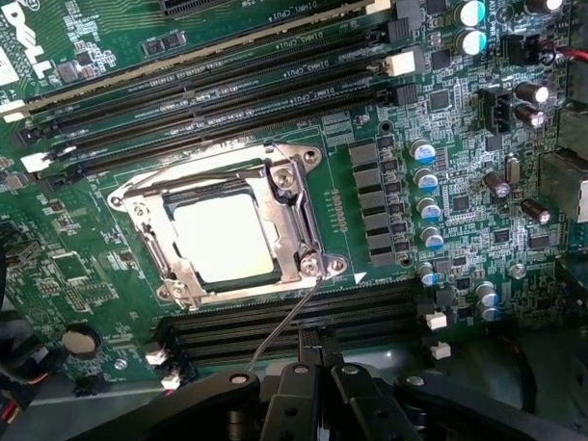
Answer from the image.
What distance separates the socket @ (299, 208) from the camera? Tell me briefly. Estimated at 0.167 m.
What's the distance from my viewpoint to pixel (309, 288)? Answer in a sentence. It's 0.196 m away.
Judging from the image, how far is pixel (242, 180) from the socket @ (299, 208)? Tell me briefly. About 0.027 m apart.
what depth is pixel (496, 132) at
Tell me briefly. Roughly 0.141 m.
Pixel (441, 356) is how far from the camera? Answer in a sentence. It's 0.185 m away.
